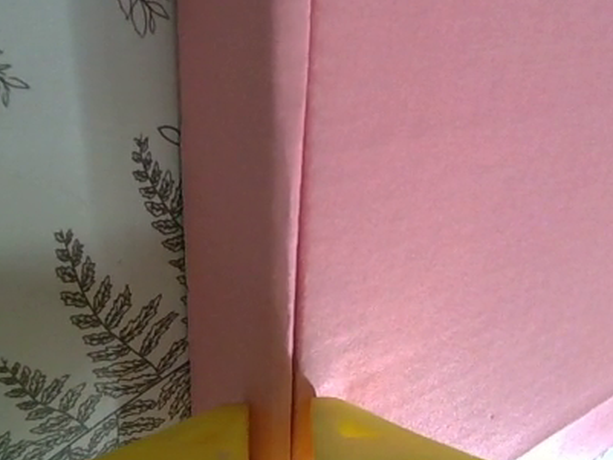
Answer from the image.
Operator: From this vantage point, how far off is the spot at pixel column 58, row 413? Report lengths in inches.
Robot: Roughly 3.7 inches.
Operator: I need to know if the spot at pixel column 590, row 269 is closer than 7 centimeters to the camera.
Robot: no
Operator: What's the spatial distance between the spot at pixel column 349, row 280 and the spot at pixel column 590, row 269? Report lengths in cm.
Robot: About 9.0 centimeters, straight-line.
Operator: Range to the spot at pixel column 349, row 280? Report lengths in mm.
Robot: The depth is 90 millimeters.
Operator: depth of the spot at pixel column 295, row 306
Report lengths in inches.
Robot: I'd estimate 3.3 inches.
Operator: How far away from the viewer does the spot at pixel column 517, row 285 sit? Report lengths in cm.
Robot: Its depth is about 12.7 centimeters.
